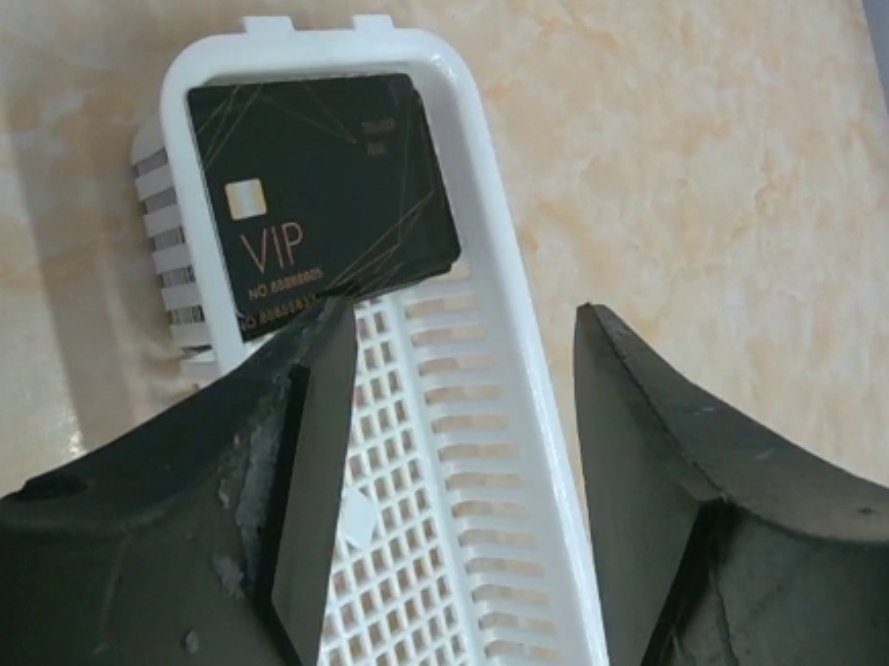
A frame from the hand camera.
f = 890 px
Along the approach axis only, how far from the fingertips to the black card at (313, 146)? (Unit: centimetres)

8.8cm

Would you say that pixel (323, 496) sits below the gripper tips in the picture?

Yes

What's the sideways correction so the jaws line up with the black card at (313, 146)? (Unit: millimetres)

Left by 40mm

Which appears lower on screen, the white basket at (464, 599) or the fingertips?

The white basket at (464, 599)

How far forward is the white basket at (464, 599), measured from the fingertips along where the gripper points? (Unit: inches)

0.3in

